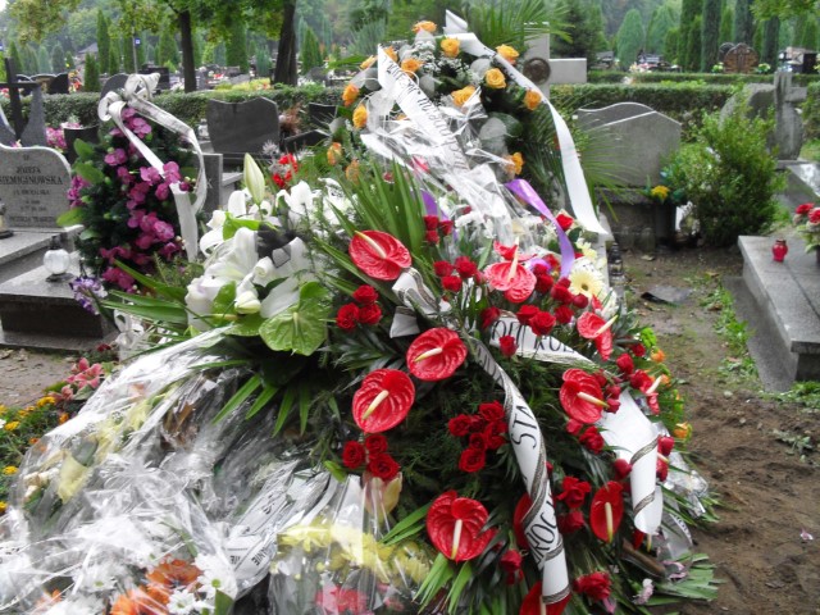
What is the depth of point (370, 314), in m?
1.89
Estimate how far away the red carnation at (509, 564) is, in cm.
172.0
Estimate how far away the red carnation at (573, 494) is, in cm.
182.0
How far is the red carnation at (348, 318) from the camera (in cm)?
193.0
